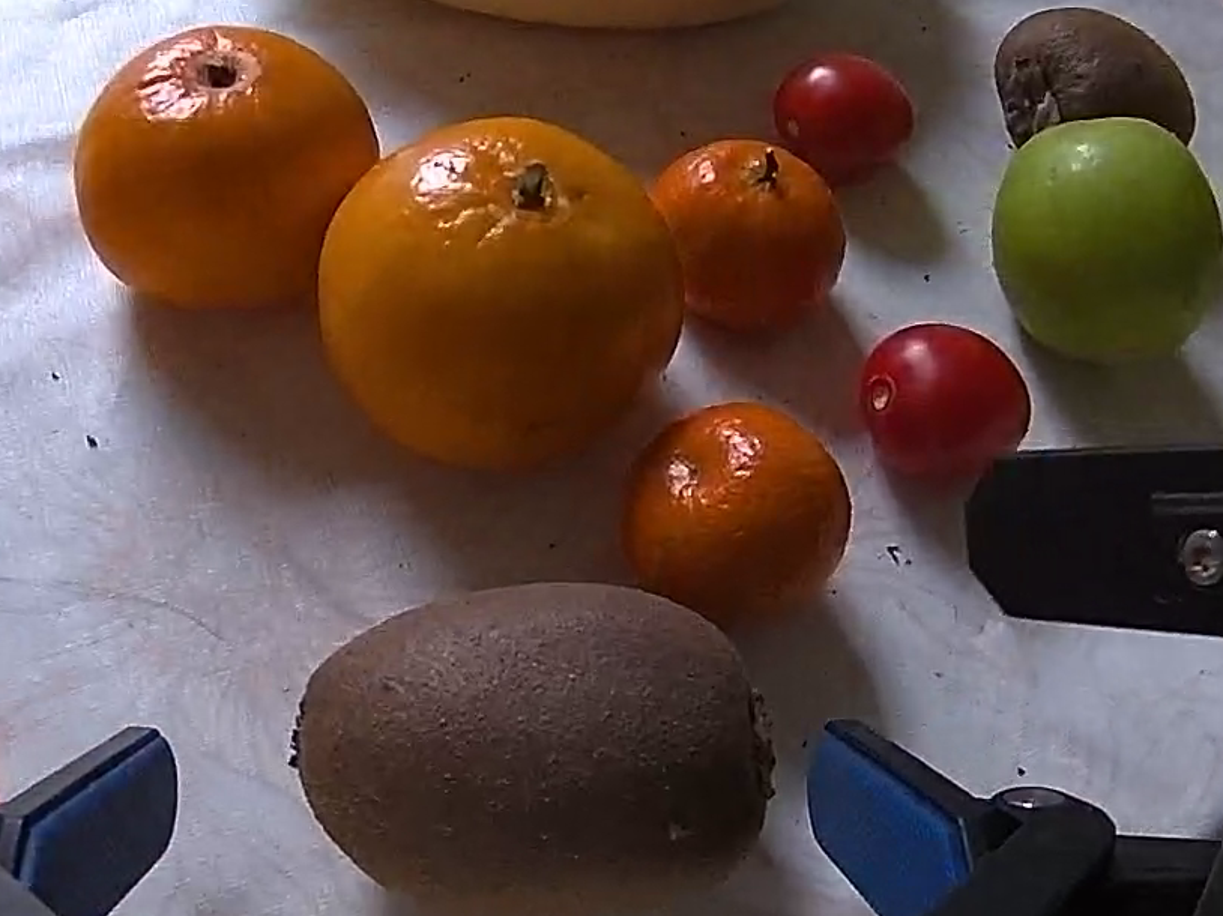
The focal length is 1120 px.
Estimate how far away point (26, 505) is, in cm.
18.9
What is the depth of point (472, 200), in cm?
16.9
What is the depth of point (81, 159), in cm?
18.8
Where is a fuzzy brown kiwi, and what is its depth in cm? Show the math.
Location: (537, 739)
Opposite edges: (300, 776), (762, 705)
Span in the image = √((762 − 300)² + (776 − 705)²) = 467 px
Physical span ≈ 6.4 cm
Depth = focal length × physical span / span in the image = 1120 × 6.4 / 467 = 15.3 cm
